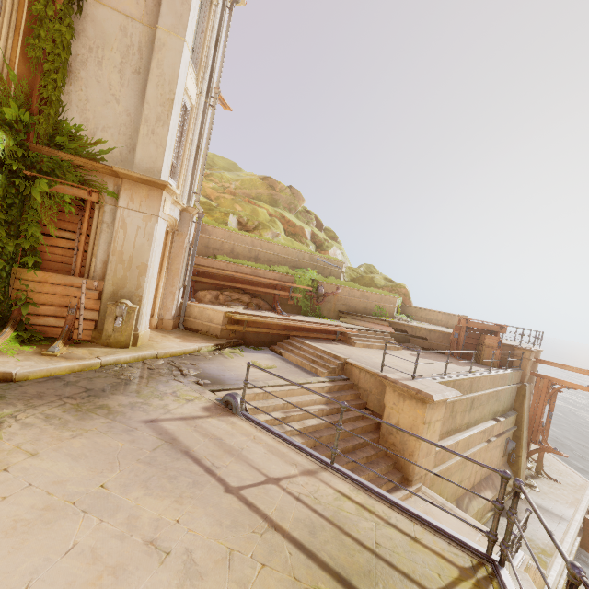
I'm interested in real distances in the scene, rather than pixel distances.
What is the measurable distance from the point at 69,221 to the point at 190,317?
499 cm

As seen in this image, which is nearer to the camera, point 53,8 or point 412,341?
point 53,8

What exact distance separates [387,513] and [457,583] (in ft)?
3.02

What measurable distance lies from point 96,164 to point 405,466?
35.5ft

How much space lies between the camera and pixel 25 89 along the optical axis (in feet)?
22.0

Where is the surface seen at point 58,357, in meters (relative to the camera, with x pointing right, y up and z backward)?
(-5.04, -1.35, -6.29)

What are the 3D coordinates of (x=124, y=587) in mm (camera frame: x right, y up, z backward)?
(-1357, -2342, -2354)

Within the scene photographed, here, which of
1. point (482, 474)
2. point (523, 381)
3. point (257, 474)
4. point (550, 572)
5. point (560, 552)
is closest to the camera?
point (560, 552)

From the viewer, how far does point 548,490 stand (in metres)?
15.2

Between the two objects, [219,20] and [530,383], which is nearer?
[219,20]

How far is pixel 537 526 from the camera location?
40.1 ft

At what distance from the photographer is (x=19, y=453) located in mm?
3580

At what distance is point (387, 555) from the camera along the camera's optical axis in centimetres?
313

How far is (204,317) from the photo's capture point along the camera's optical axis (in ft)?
36.6

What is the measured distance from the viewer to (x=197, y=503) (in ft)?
10.9

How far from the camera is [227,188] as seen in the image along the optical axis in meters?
25.3

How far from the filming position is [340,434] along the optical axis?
7504 mm

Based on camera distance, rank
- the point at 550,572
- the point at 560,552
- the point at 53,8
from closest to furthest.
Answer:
1. the point at 560,552
2. the point at 53,8
3. the point at 550,572

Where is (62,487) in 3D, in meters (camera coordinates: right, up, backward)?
(-2.53, -2.10, -3.20)

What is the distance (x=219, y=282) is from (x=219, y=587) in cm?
1140

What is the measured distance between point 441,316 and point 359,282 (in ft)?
20.7

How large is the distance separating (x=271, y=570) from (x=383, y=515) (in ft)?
5.46

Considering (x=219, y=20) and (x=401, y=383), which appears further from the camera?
(x=219, y=20)
